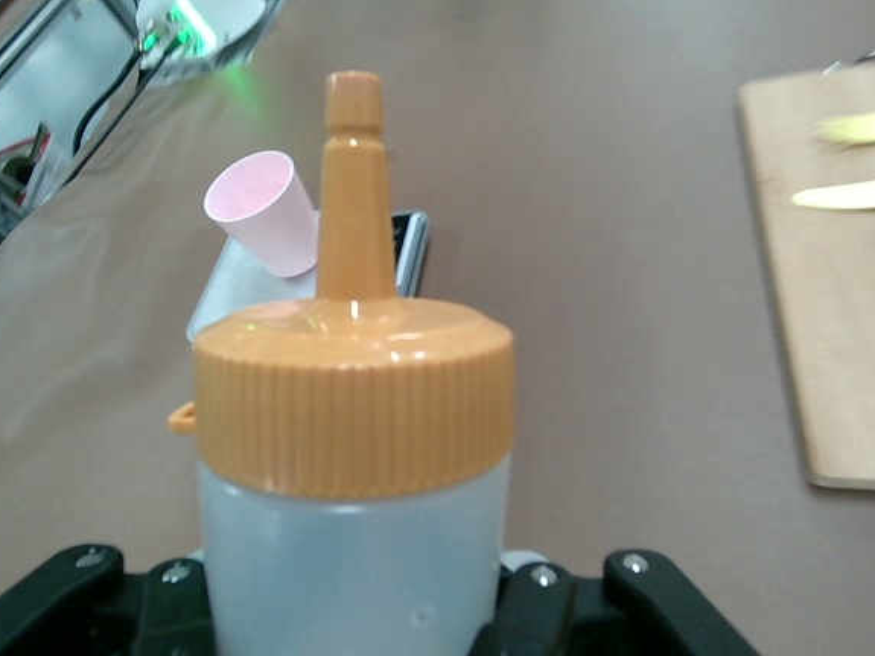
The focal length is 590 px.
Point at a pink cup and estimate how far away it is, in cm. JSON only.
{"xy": [268, 226], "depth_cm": 44.2}
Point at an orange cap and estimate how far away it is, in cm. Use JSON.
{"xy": [359, 390], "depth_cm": 6.7}
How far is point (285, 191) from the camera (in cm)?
43.6
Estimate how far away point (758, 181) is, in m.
0.425
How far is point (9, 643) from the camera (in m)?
0.083
